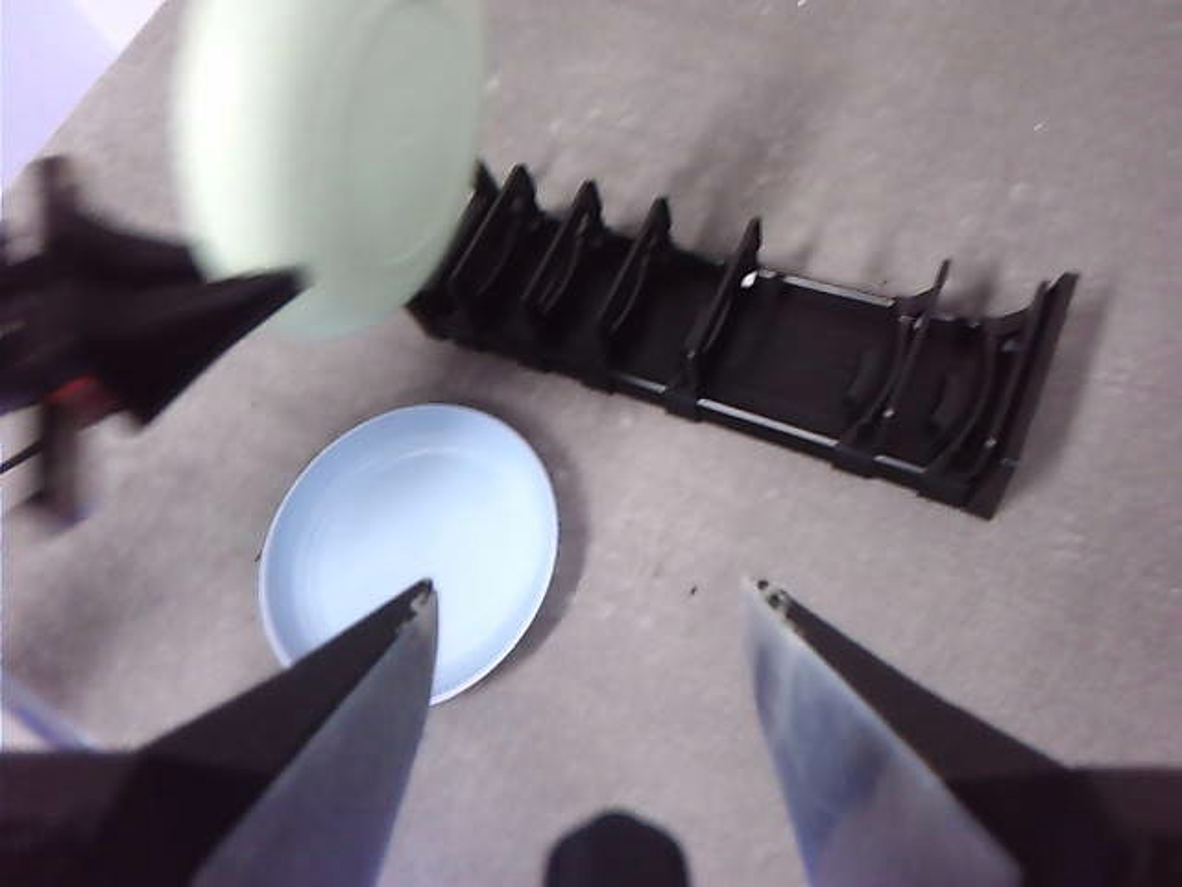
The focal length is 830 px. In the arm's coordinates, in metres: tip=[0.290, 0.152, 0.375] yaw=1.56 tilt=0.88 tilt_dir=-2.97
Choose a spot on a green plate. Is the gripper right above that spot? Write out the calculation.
Green plate: pixel (324, 157)
Spot straight below the gripper: (740, 801)
Error right in the image ≈ -0.149 m
Error up in the image ≈ 0.238 m
Image right, in the arm's axes = (cos(yaw), sin(yaw)) = (cos(1.56), sin(1.56)) = (0.011, 1.000)
Image up, in the arm's axes = (-sin(yaw), cos(yaw)) = (-1.000, 0.011)
Move = error right * image right + error up * image up = -0.149 * (0.011, 1.000) + 0.238 * (-1.000, 0.011) = (-0.240, -0.146) m
Target = tip + move = (0.290, 0.152) + (-0.240, -0.146) = (0.050, 0.006) m
Distance to move = sqrt((-0.240)^2 + (-0.146)^2) = 0.281 m
Lined up (within 0.02 m)? 0.281 >= 0.02, so no
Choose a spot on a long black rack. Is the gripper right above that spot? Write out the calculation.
Long black rack: pixel (741, 352)
Spot straight below the gripper: (740, 801)
Error right in the image ≈ 0.020 m
Error up in the image ≈ 0.266 m
Image right, in the arm's axes = (cos(yaw), sin(yaw)) = (cos(1.56), sin(1.56)) = (0.011, 1.000)
Image up, in the arm's axes = (-sin(yaw), cos(yaw)) = (-1.000, 0.011)
Move = error right * image right + error up * image up = 0.020 * (0.011, 1.000) + 0.266 * (-1.000, 0.011) = (-0.266, 0.023) m
Target = tip + move = (0.290, 0.152) + (-0.266, 0.023) = (0.024, 0.175) m
Distance to move = sqrt((-0.266)^2 + 0.023^2) = 0.267 m
Lined up (within 0.02 m)? 0.267 >= 0.02, so no
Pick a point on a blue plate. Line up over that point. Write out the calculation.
Blue plate: pixel (407, 546)
Spot straight below the gripper: (740, 801)
Error right in the image ≈ -0.207 m
Error up in the image ≈ 0.156 m
Image right, in the arm's axes = (cos(yaw), sin(yaw)) = (cos(1.56), sin(1.56)) = (0.011, 1.000)
Image up, in the arm's axes = (-sin(yaw), cos(yaw)) = (-1.000, 0.011)
Move = error right * image right + error up * image up = -0.207 * (0.011, 1.000) + 0.156 * (-1.000, 0.011) = (-0.158, -0.205) m
Target = tip + move = (0.290, 0.152) + (-0.158, -0.205) = (0.132, -0.053) m
Distance to move = sqrt((-0.158)^2 + (-0.205)^2) = 0.259 m
Lined up already (within 0.02 m)? 0.259 >= 0.02, so no
